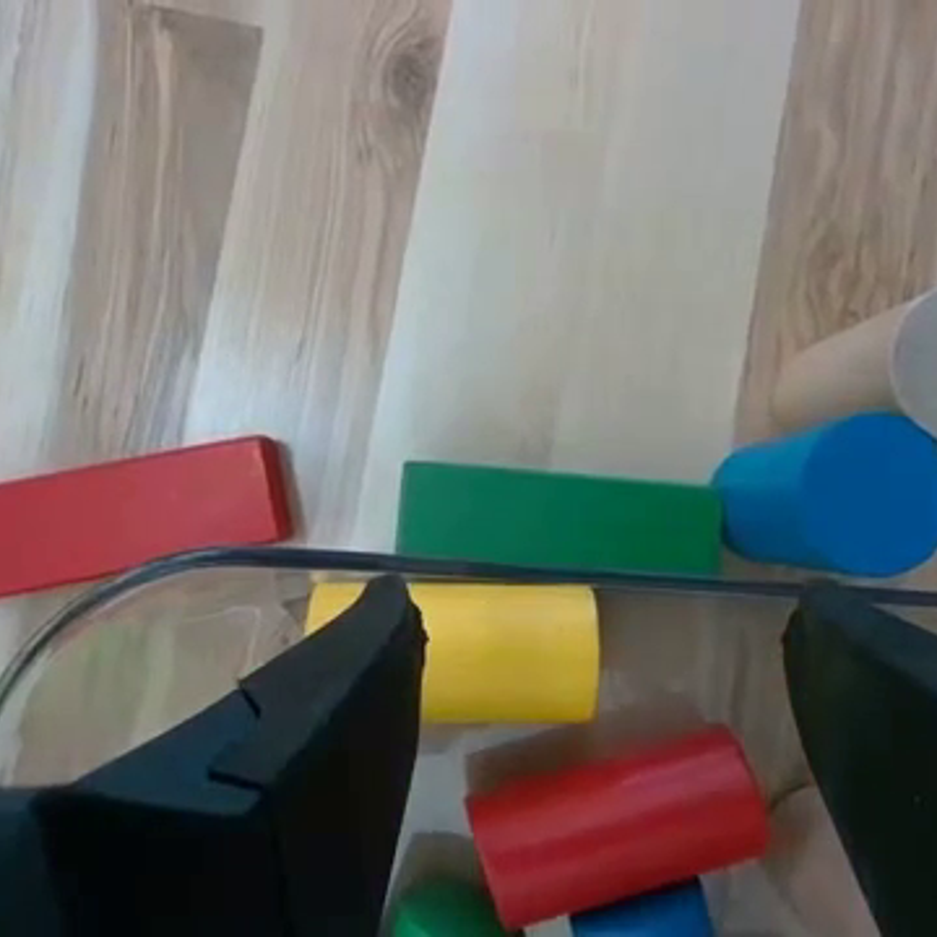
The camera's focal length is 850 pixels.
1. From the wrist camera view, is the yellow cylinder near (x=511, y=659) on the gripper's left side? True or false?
True.
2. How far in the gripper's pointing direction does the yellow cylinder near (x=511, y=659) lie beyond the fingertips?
The yellow cylinder near (x=511, y=659) is 52 mm ahead.
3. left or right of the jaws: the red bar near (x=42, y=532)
From what I can see, left.
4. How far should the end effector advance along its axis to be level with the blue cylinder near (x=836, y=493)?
Approx. 43 mm.
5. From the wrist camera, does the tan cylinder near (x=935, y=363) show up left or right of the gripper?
Right!
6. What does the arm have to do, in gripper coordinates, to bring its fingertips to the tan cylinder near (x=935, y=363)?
It's 65 mm to the right, 23 mm up and 54 mm forward in the gripper's frame.
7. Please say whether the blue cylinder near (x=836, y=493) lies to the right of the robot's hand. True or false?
True.
